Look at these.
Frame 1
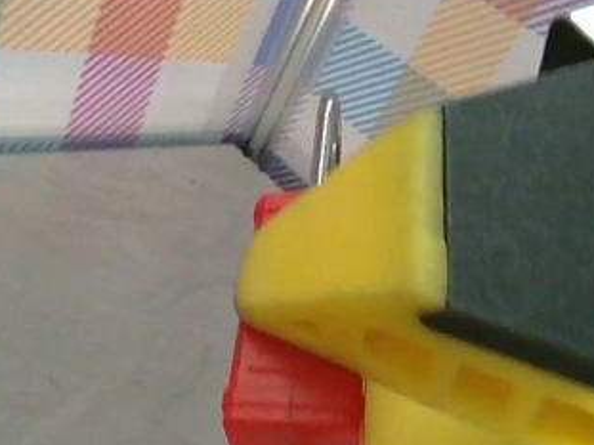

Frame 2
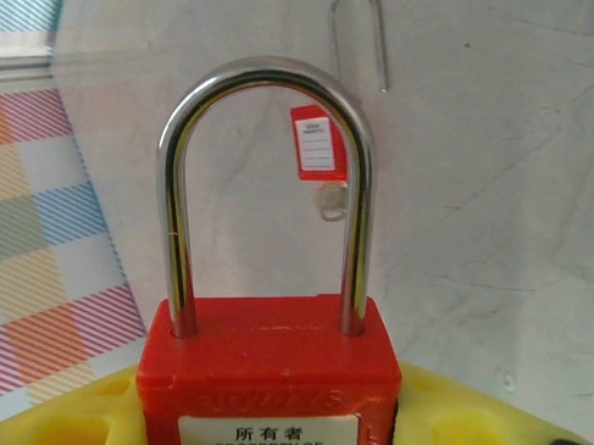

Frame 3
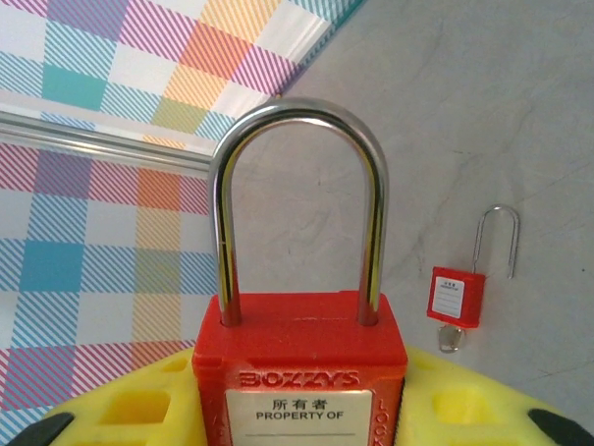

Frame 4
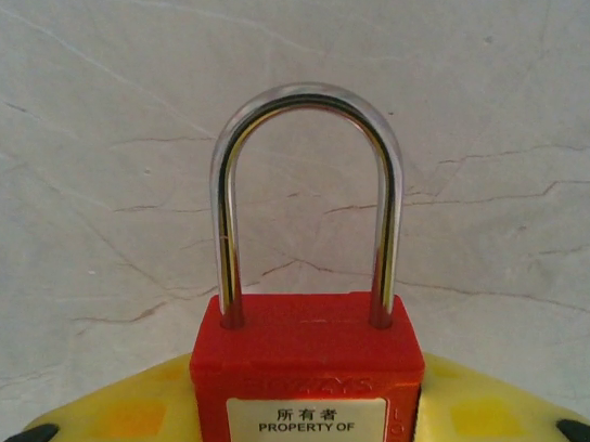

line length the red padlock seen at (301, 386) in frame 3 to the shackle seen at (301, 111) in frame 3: 1.9 inches.
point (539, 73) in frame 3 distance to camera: 12.0 inches.
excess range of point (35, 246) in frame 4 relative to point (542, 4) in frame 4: 1.3 inches.
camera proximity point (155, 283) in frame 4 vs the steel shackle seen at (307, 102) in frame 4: The steel shackle seen at (307, 102) in frame 4.
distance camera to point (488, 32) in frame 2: 8.3 inches.
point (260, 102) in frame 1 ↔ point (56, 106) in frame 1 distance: 10.2 inches.
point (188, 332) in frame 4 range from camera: 4.7 inches.
